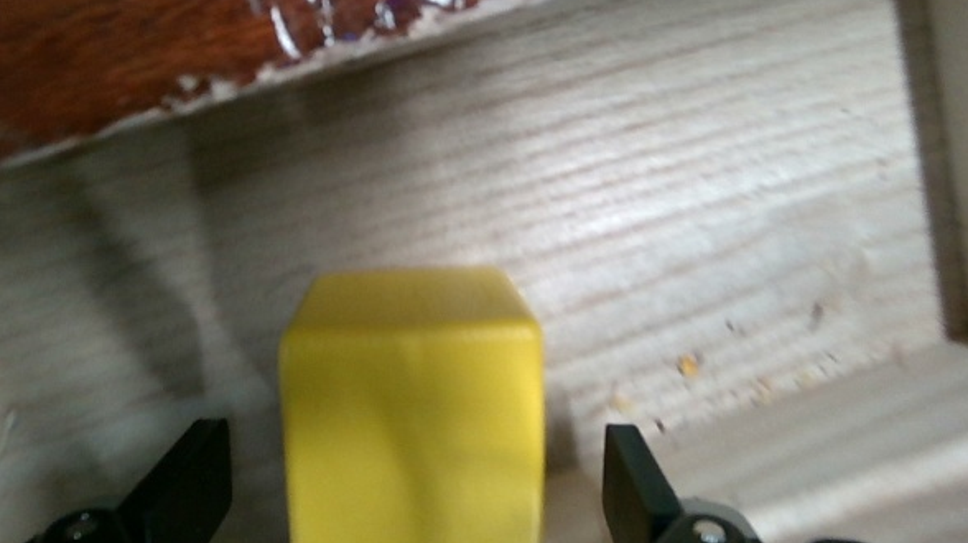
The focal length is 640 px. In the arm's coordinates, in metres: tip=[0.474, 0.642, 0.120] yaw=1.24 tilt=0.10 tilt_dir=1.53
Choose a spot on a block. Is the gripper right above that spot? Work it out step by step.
Block: pixel (414, 418)
Where the gripper would land: (423, 440)
Gap right in the image ≈ -0.003 m
Gap up in the image ≈ 0.024 m
Image right, in the arm's axes = (cos(yaw), sin(yaw)) = (cos(1.24), sin(1.24)) = (0.325, 0.946)
Image up, in the arm's axes = (-sin(yaw), cos(yaw)) = (-0.946, 0.325)
Move = gap right × image right + gap up × image up = -0.003 × (0.325, 0.946) + 0.024 × (-0.946, 0.325) = (-0.024, 0.005) m
Goal = tip + move = (0.474, 0.642) + (-0.024, 0.005) = (0.450, 0.647) m
Distance to move = √((-0.024)² + 0.005²) = 0.025 m
Lined up (within 0.02 m)? 0.025 ≥ 0.02, so no
